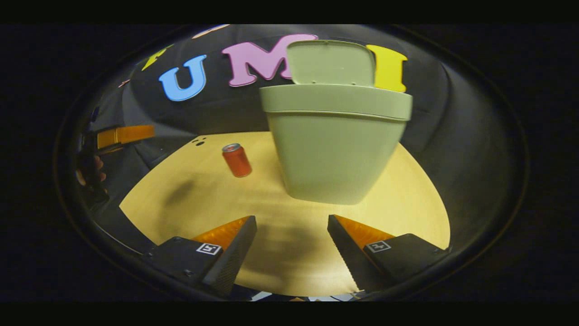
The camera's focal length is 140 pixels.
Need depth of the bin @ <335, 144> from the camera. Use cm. 18.0 cm.
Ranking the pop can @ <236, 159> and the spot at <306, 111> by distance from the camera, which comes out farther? The pop can @ <236, 159>.
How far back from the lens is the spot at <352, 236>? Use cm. 9.3 cm.
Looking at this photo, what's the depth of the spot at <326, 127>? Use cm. 16.5 cm.
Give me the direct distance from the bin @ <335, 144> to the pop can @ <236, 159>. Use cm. 27.3 cm.
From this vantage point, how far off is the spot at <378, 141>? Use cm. 15.5 cm.
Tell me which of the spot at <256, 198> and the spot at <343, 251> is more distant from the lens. The spot at <256, 198>.
